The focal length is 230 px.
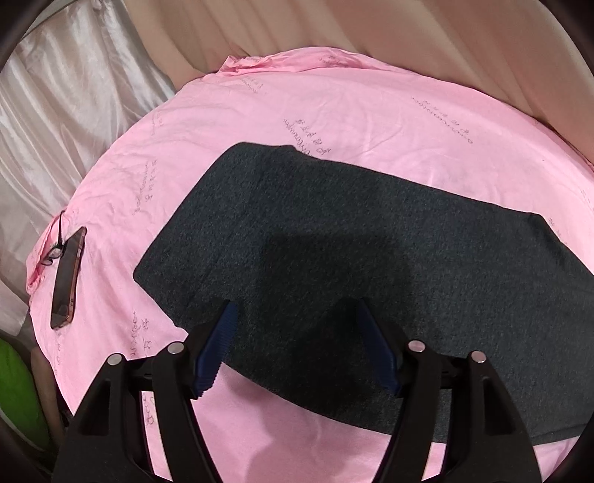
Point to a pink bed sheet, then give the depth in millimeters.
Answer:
(259, 111), 303 millimeters

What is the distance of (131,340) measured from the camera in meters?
0.155

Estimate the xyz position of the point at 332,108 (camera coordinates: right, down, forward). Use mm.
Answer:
(50, -189, 279)

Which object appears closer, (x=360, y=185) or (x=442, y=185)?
(x=360, y=185)

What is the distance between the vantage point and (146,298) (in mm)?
173

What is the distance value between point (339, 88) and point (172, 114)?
1.073 feet

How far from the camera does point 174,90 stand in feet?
1.457

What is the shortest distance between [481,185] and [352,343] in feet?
0.694

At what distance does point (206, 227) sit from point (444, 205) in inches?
7.21

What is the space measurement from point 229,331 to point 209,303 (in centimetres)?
3.6

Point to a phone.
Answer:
(68, 275)

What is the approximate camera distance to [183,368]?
0.064 m

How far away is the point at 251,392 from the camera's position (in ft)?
0.414

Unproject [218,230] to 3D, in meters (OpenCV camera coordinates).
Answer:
(-0.054, -0.009, 0.153)

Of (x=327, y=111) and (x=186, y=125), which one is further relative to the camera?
(x=186, y=125)

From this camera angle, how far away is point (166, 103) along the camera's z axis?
0.411 metres

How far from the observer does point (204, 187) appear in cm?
16.8

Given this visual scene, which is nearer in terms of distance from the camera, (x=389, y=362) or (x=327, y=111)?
(x=389, y=362)

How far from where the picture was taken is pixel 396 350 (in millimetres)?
71
